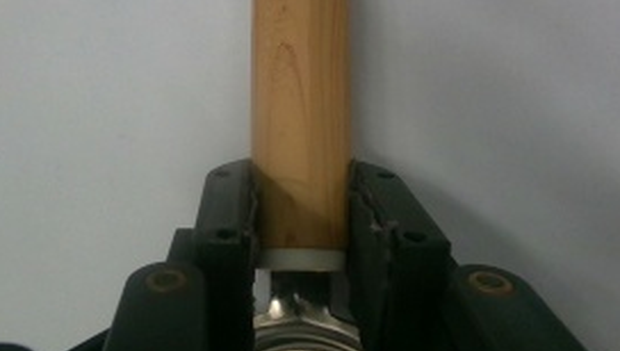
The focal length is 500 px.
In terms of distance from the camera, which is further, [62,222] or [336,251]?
[62,222]

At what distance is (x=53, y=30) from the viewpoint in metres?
0.13

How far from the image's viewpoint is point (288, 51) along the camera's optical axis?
95 mm

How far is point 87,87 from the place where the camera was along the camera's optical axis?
129mm

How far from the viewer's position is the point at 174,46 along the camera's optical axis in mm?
127

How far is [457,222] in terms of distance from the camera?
11.3 cm

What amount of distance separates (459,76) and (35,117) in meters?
0.11

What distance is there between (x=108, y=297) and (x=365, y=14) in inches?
3.74

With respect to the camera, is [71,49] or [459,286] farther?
[71,49]

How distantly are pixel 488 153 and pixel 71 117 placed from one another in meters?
0.10

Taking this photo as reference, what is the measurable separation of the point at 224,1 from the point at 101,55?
0.04 meters

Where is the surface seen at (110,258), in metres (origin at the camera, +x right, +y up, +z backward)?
(-0.051, -0.021, -0.122)

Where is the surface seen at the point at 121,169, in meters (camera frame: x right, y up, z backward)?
(-0.049, 0.001, -0.125)

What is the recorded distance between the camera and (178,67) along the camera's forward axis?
0.13 metres

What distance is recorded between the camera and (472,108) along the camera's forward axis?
0.380ft

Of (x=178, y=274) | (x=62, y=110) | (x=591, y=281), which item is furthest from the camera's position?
(x=62, y=110)

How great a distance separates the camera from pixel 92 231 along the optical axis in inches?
4.87

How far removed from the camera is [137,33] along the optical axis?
129mm

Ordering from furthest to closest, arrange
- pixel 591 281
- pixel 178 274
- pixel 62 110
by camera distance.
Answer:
pixel 62 110 → pixel 591 281 → pixel 178 274

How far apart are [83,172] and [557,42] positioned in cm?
11.8

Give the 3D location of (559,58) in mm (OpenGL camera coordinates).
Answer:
(54, 26, -115)

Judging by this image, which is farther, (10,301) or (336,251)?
(10,301)

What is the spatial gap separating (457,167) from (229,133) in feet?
0.18
